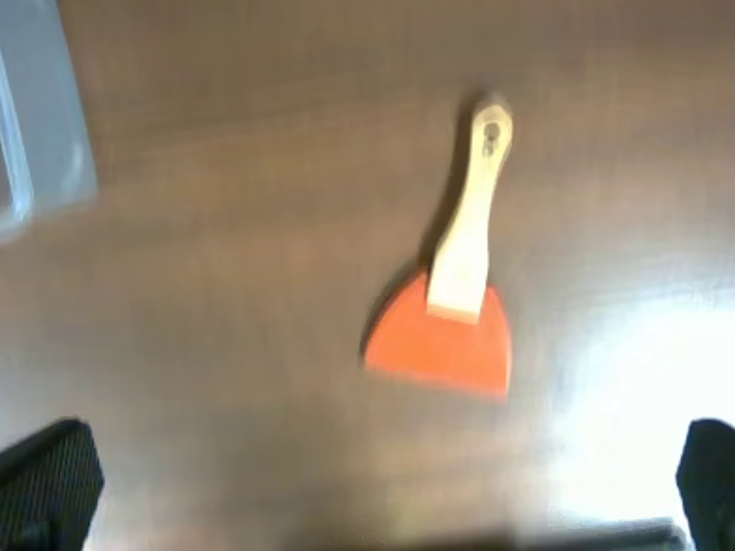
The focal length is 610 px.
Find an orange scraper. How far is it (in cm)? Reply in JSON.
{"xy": [437, 343], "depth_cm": 40.6}
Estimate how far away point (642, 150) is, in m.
0.39
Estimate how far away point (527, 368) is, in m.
0.41
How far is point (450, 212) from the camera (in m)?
0.40
